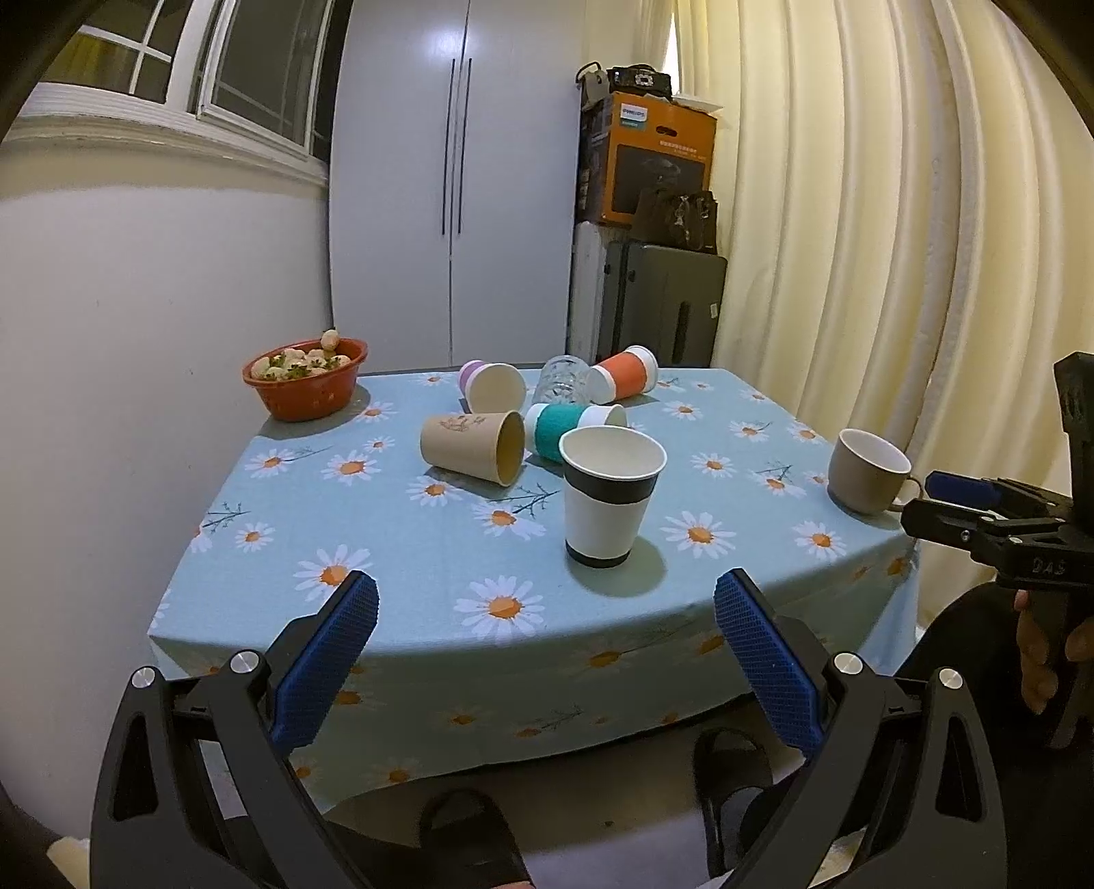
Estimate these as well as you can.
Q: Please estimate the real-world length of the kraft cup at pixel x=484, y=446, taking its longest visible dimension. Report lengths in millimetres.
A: About 102 mm.
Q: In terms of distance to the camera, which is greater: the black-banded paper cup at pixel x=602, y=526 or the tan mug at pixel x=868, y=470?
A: The tan mug sits farther back.
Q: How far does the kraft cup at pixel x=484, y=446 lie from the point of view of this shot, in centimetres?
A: About 36.7 cm from the camera.
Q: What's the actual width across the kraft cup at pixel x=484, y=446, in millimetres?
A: Probably around 56 mm.
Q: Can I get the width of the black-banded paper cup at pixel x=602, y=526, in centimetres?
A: About 6.0 cm.
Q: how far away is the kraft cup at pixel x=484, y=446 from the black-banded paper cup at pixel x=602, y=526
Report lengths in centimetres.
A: roughly 13.4 cm
